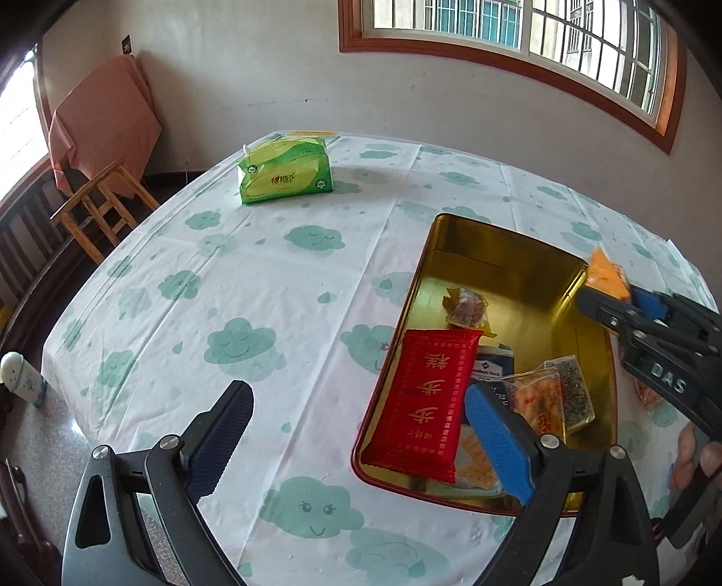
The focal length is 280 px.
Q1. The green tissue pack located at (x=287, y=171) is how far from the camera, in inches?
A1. 13.4 in

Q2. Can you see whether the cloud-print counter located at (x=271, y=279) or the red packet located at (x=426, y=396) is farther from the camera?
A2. the cloud-print counter

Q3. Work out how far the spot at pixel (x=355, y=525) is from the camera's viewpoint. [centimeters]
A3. 13.9 cm

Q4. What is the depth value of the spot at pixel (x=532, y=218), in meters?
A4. 0.345 m

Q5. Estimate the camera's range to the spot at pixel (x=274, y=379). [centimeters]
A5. 20.6 cm

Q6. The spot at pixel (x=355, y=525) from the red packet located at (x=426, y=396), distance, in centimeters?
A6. 10.1 cm

